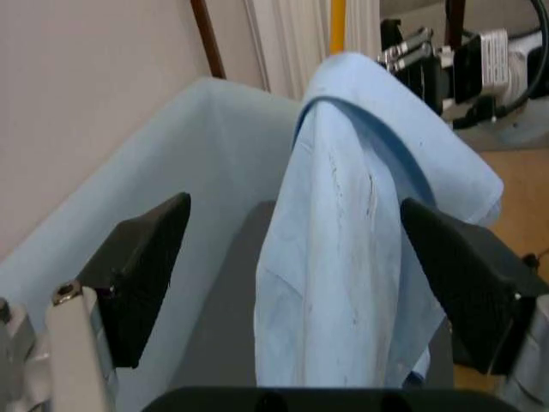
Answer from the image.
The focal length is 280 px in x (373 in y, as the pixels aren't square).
Comparing how far the spot at pixel x=15, y=142 and the spot at pixel x=162, y=59 are from the camera, the farther is the spot at pixel x=162, y=59.
The spot at pixel x=22, y=171 has a depth from the camera of 47.3 cm.
The depth of the spot at pixel x=157, y=342 is 67.5 cm.
Along the camera's viewing axis, the spot at pixel x=84, y=106 is 55.9 cm out.
In the real scene, the spot at pixel x=22, y=171 and the spot at pixel x=15, y=142 are separated by 3.7 cm, point to point.
In camera coordinates, the spot at pixel x=187, y=124 has a depth of 77.5 cm.
The spot at pixel x=106, y=219 has a depth from the camera of 57.5 cm.
Measured in 3D, the distance from the spot at pixel x=157, y=342 to the spot at pixel x=106, y=219 is 25.9 cm.
